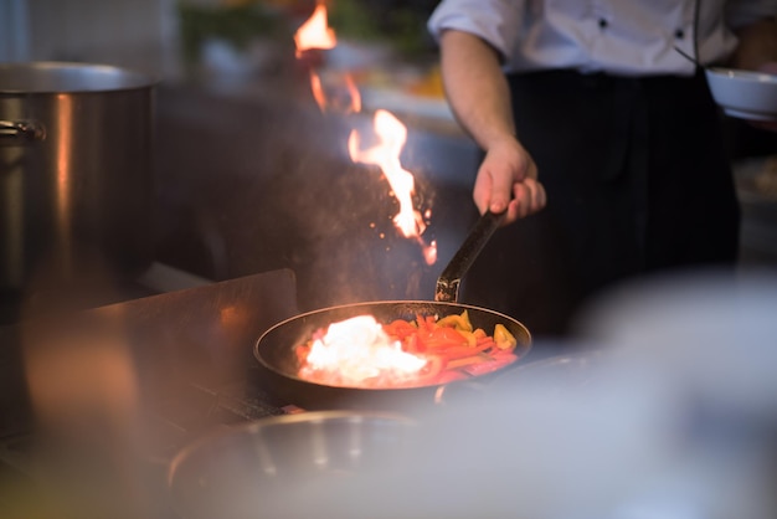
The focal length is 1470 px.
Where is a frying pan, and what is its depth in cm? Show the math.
Position in the image: (385, 312)
Edge pixels: (266, 386), (502, 217)
Apparent span = sqrt((502 - 266)**2 + (386 - 217)**2) = 290 px
True span ~ 30.0 cm
Depth = focal length * true span / apparent span = 1470 * 30.0 / 290 = 152.1 cm
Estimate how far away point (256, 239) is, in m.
1.91
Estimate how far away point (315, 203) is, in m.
1.94
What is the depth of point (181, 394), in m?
1.53
